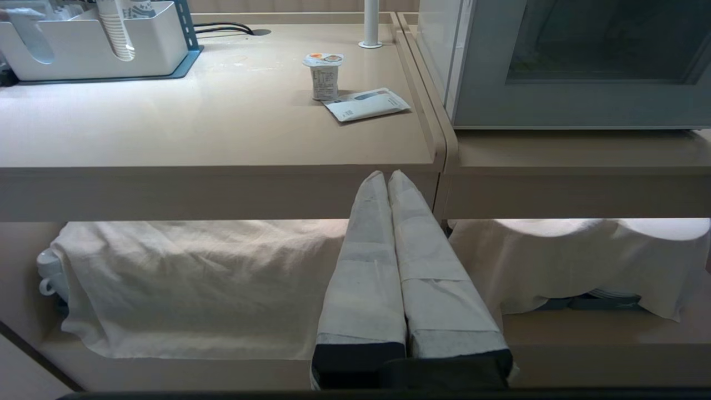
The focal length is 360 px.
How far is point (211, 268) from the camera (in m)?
0.774
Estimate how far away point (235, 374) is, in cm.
83.7
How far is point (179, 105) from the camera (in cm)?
60.0
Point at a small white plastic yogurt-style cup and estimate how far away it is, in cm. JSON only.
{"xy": [324, 63], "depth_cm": 57.4}
